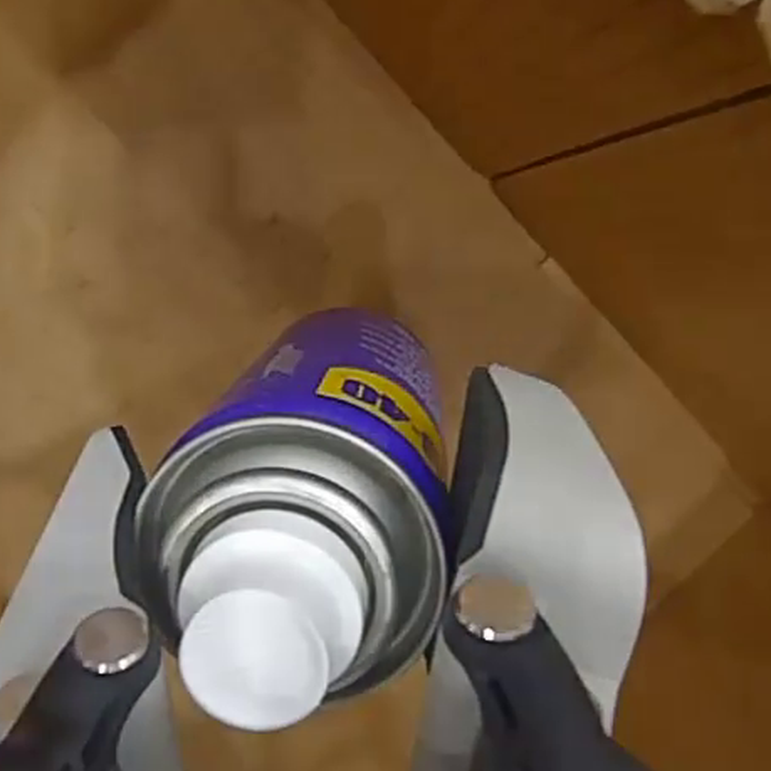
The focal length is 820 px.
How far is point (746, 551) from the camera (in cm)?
26.0
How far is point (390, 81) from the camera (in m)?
0.238
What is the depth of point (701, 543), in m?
0.274
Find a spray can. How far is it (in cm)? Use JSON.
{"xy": [288, 524], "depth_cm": 9.4}
